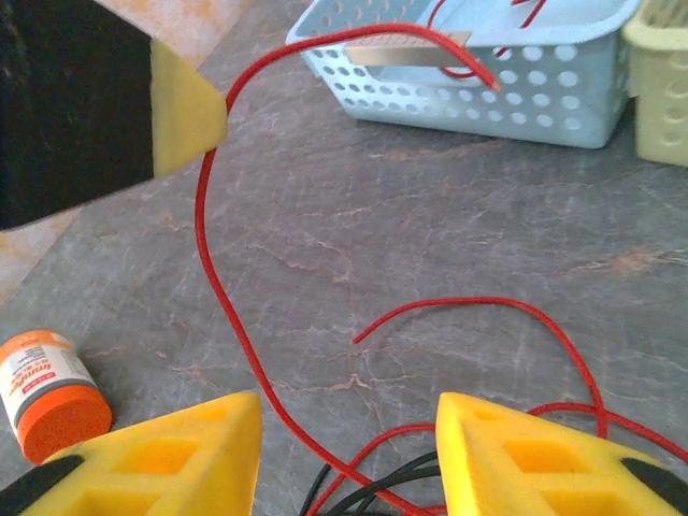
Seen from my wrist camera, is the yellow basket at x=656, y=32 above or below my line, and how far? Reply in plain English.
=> I'd say 0.079m up.
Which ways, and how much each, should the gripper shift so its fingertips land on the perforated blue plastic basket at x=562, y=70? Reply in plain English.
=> Head 0.098m to the right, 0.065m up and 0.141m forward.
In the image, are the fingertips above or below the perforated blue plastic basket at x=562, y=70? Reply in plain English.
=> The fingertips appear below the perforated blue plastic basket at x=562, y=70 in the image.
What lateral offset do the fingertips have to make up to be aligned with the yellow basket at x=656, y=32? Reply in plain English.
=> About 0.114m to the right.
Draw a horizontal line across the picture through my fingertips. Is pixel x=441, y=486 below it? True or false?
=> True.
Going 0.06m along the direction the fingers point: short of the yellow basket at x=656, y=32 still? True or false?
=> True
